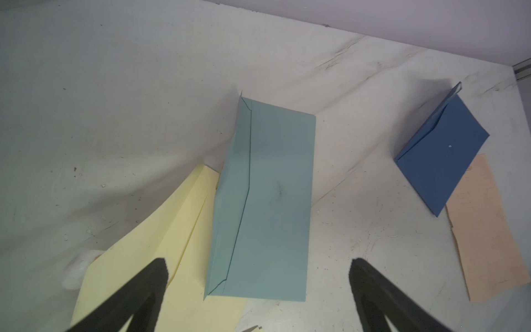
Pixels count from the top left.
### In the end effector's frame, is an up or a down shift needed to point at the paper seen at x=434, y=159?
Down.

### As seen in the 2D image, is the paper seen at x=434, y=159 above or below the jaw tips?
Above.

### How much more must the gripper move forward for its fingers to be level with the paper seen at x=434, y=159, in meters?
0.221m.

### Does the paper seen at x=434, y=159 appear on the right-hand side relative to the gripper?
Yes.

